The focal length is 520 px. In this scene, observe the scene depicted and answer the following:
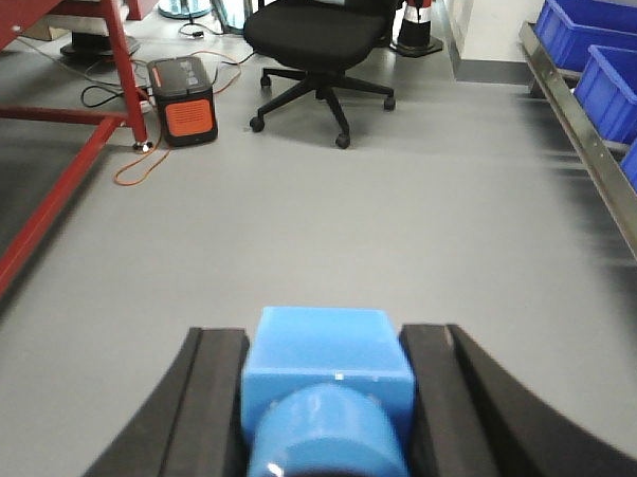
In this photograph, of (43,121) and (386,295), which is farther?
(43,121)

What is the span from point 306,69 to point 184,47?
113.8 cm

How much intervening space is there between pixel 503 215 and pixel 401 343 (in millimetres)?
1829

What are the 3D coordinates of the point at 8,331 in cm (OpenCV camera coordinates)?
(-83.6, 25.1, 144.4)

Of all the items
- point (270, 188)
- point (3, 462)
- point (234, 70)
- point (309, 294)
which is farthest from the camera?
point (234, 70)

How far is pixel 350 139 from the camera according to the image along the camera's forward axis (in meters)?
2.15

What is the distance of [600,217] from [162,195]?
1.53 m

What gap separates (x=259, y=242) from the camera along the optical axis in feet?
5.60

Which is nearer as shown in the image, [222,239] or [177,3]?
[222,239]

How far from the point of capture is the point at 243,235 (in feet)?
5.69

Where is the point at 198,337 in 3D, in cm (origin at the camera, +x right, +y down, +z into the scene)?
(-2.5, 2.1, 11.1)

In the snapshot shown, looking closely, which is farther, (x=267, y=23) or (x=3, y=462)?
(x=267, y=23)

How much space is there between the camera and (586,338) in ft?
4.80

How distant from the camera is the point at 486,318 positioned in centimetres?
150.3

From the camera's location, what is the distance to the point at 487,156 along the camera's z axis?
2.08m

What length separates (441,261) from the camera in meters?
1.66

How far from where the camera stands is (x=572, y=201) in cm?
188.7

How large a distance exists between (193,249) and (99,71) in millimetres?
1331

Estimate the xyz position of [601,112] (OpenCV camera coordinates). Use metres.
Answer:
(0.854, -0.381, 1.587)

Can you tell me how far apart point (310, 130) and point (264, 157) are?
26.6 centimetres

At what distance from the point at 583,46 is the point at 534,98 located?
0.60m

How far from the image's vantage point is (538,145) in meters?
2.14

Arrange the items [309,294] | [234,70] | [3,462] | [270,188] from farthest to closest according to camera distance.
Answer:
[234,70] → [270,188] → [309,294] → [3,462]
